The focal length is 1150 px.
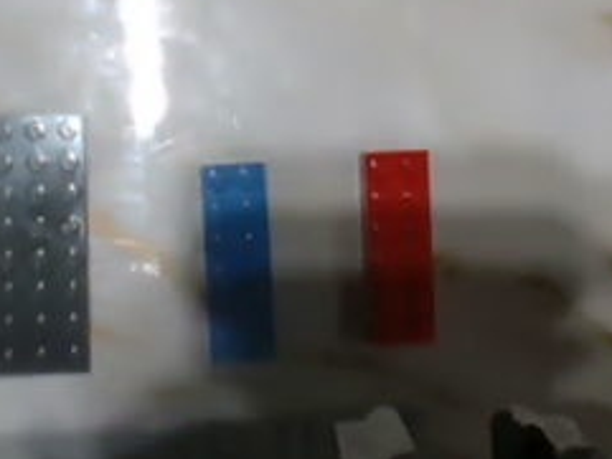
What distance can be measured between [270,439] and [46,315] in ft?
0.21

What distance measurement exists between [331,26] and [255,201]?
4.8 centimetres

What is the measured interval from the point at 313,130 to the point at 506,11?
0.06 m

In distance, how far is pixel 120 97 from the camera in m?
0.28

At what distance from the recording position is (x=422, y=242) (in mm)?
290

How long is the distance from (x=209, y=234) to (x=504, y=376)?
84 mm

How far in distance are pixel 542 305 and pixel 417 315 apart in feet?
0.11

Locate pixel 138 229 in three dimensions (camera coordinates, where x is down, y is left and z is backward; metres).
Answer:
(0.000, 0.042, -0.284)

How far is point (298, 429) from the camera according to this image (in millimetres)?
292

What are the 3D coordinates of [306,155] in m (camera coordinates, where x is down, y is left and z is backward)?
(-0.019, 0.000, -0.289)

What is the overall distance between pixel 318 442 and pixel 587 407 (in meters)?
0.07

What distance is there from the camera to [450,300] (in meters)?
0.29

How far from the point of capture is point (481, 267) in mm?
296

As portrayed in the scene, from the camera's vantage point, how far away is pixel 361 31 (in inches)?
11.37

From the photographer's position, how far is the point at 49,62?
280 millimetres

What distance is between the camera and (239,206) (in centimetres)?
28.3

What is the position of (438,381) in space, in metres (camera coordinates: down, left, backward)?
(0.039, -0.034, -0.296)

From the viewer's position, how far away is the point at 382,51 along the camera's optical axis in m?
0.29
